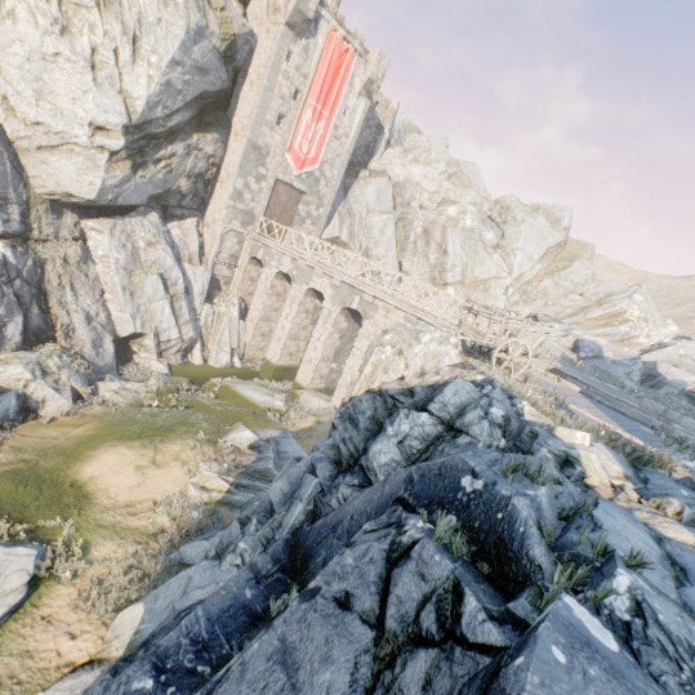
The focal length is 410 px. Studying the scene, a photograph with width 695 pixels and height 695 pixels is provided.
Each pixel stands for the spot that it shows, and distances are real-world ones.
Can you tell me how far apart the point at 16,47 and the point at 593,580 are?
82.9 ft

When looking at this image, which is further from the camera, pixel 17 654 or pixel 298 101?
pixel 298 101

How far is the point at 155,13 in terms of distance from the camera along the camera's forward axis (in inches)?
747

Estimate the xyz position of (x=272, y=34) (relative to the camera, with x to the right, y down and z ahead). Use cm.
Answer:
(-447, -1853, 2374)

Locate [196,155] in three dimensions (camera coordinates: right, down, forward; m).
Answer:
(-9.08, -11.53, 23.95)

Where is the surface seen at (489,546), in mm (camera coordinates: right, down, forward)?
(1355, 1912, 4123)

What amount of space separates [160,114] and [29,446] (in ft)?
55.1

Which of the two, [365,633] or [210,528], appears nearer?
[365,633]

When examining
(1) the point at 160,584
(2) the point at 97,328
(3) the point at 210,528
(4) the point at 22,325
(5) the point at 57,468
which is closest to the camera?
(1) the point at 160,584

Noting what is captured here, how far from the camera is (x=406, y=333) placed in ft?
36.1

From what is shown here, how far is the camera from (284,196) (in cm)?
2889

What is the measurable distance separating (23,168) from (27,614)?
61.4 ft

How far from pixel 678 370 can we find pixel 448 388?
103 ft

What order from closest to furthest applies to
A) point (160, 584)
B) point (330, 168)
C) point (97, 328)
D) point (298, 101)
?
point (160, 584)
point (97, 328)
point (298, 101)
point (330, 168)

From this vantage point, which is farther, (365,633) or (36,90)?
(36,90)

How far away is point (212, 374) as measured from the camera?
80.3 ft

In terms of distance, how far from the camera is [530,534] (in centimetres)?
387

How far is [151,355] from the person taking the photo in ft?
73.4

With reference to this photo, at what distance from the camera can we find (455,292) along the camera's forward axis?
120ft

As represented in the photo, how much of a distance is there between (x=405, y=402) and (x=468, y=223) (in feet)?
109

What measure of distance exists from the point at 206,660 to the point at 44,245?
2025cm

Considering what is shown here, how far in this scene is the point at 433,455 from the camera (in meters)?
7.53

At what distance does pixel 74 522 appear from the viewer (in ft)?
36.3
